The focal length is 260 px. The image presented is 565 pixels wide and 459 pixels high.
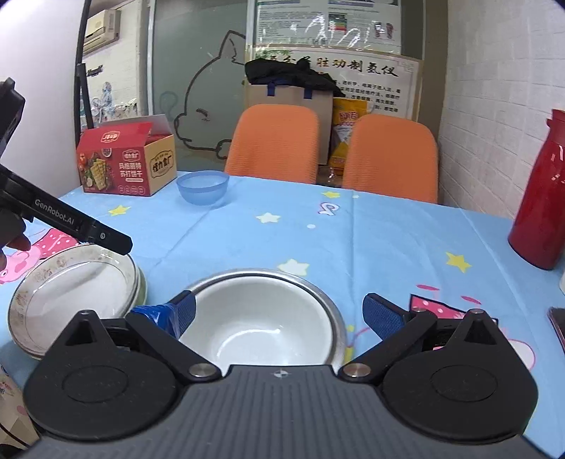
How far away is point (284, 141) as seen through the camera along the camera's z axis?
3.122 ft

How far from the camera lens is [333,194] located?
1.742 ft

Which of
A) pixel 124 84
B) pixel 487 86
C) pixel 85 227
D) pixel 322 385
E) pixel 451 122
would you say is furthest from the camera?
pixel 124 84

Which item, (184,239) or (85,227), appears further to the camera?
(184,239)

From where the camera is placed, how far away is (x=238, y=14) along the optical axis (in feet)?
3.775

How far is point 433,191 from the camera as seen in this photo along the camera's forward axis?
34.77 inches

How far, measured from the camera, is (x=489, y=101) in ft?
2.102

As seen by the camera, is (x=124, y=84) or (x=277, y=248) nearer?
(x=277, y=248)

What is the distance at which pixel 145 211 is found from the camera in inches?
17.21

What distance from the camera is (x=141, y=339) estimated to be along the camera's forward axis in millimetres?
68

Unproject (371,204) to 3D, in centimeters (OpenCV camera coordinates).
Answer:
(17.5, -5.0, 50.0)

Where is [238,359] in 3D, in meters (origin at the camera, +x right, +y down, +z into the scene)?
(-0.037, 0.108, 0.198)

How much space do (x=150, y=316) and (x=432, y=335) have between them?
0.342 feet

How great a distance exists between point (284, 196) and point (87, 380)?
1.588 ft

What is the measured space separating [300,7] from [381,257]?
142.9 cm

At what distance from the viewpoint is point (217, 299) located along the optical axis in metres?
0.216

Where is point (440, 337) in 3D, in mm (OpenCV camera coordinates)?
(57, 39, 78)

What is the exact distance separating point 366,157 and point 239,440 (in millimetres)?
991

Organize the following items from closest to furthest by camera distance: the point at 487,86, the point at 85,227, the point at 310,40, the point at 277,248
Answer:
the point at 85,227 < the point at 277,248 < the point at 487,86 < the point at 310,40

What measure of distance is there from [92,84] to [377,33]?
2.218m

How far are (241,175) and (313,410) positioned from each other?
1.022 m

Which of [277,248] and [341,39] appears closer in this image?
[277,248]

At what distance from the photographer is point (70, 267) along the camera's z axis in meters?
0.247
